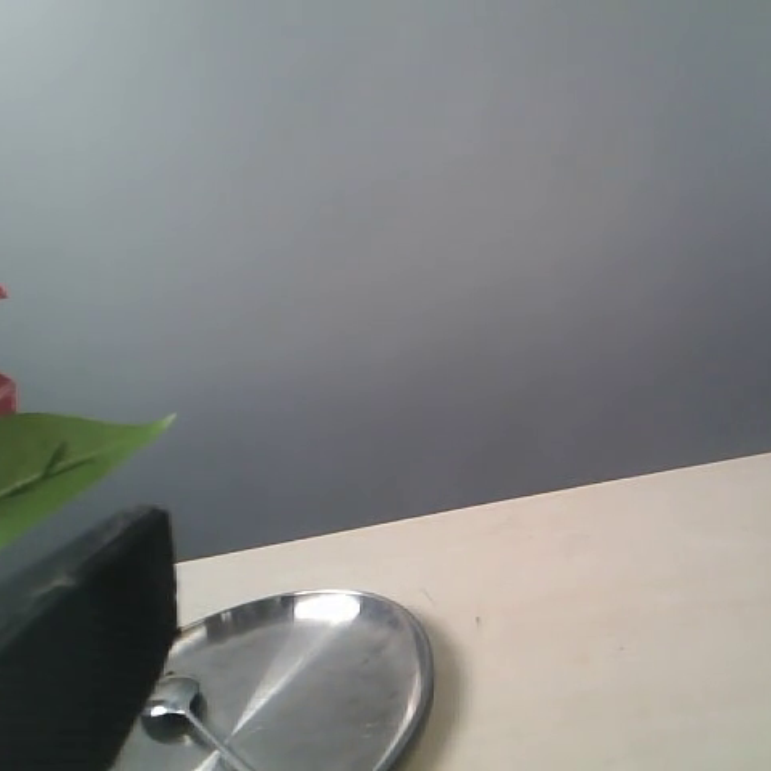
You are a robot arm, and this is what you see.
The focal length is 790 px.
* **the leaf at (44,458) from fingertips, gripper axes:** Left by 14.0 cm, down by 4.5 cm and forward by 12.3 cm.
